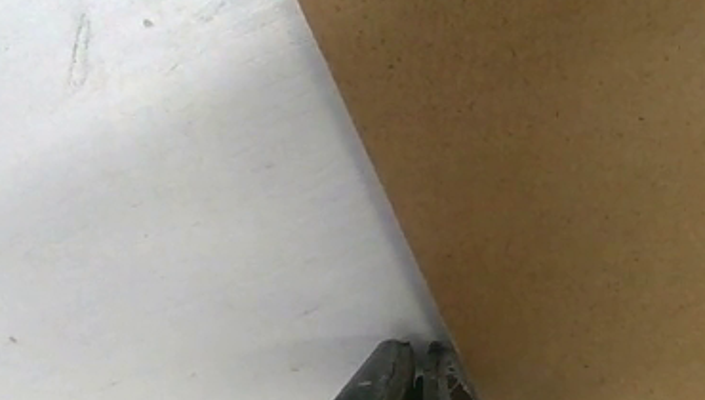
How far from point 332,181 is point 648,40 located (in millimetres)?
53

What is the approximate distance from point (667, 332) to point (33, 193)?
10.8 cm

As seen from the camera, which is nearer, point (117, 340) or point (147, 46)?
point (147, 46)

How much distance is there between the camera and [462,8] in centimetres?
11.8

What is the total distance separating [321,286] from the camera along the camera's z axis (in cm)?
14.3

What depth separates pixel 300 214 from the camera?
13.7 cm

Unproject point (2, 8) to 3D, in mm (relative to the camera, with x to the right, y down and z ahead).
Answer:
(-51, -28, 130)

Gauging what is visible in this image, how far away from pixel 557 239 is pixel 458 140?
23mm

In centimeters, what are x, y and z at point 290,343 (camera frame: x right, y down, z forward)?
(-1.1, 2.6, 14.8)

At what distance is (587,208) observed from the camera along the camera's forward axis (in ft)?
0.42

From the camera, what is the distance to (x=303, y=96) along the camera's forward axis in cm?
12.9

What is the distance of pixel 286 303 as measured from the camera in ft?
0.48

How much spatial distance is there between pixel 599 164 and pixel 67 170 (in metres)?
0.09

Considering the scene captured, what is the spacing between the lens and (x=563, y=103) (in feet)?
0.40

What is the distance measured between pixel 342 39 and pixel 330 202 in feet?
0.09

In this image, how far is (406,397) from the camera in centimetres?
11.2

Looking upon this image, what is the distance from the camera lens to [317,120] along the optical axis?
5.13 inches

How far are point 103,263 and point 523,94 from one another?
7.7 cm

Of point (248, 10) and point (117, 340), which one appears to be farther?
point (117, 340)

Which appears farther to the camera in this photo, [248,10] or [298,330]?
[298,330]

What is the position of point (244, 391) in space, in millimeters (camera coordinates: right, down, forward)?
(-20, 36, 155)
